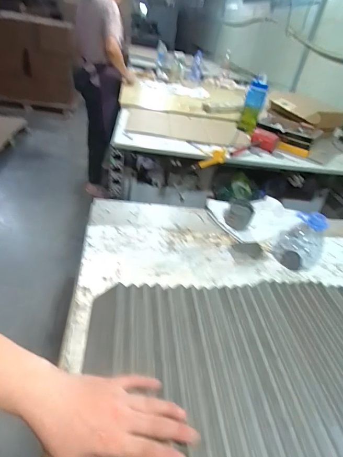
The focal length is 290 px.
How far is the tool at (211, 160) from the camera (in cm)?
129.5
